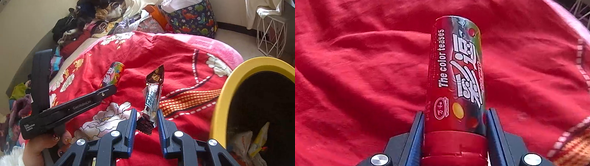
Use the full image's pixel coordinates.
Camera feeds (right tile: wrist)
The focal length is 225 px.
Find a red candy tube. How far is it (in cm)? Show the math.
Location: (455, 85)
Endpoints: (427, 94), (484, 98)
Span in the image = √((484 − 427)² + (98 − 94)²) = 57 px
Actual span ≈ 2.9 cm
Distance from the camera = focal length × actual span ÷ span in the image = 225 × 2.9 ÷ 57 = 11.4 cm
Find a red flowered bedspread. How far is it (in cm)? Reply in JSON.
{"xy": [308, 38], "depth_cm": 15.0}
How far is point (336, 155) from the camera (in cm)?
10.7
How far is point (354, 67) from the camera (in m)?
0.146
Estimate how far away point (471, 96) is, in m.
0.109
